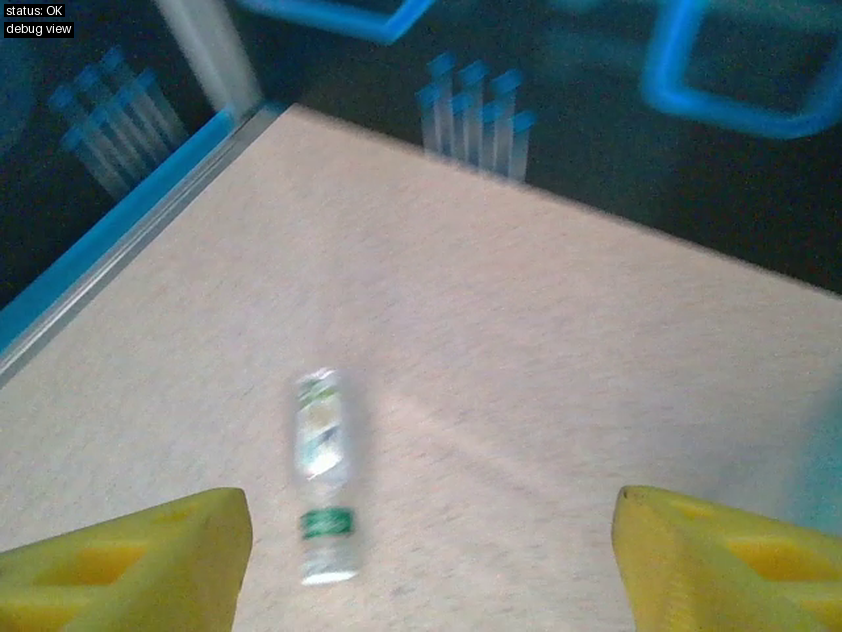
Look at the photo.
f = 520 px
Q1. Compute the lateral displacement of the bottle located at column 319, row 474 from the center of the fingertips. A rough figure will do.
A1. Estimate: 8 cm left.

